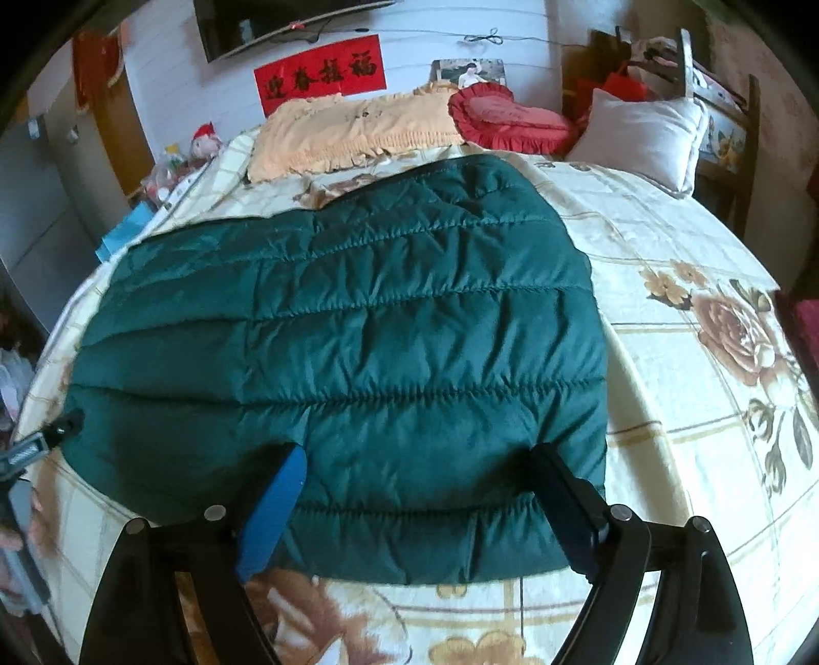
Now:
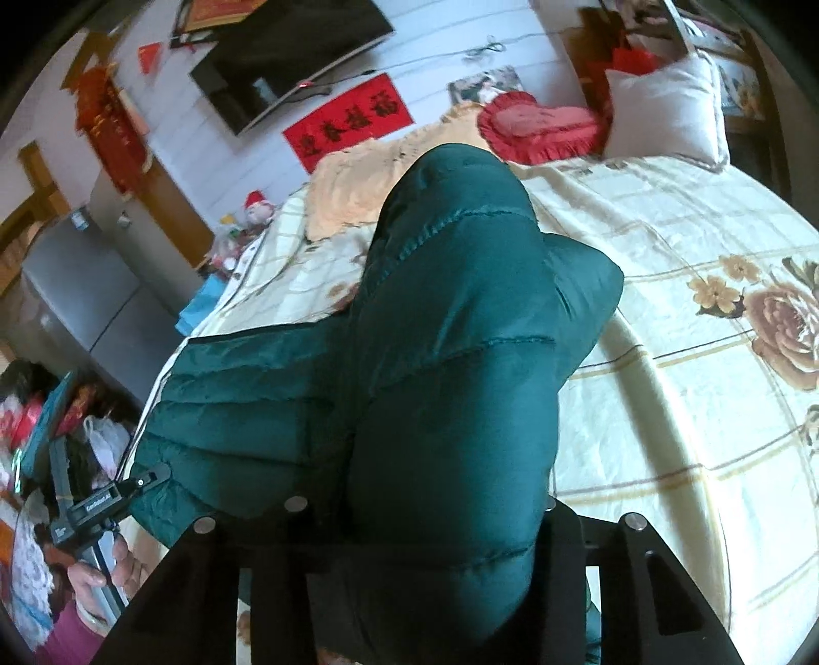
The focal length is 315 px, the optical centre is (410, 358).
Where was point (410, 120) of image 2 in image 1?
[383, 85]
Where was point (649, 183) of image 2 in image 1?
[609, 188]
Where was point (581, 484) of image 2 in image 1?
hidden
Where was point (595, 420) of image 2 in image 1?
hidden
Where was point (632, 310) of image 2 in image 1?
hidden
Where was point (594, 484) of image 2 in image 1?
hidden
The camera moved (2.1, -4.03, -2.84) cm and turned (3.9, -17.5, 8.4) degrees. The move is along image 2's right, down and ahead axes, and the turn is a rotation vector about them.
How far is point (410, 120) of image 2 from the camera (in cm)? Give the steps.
Same point in image 1: (383, 85)
Lens distortion: too large to triangulate
Estimated depth: about 89.6 cm
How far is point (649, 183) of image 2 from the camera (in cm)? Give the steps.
Same point in image 1: (609, 188)
Lens distortion: too large to triangulate
Estimated depth: about 32.2 cm
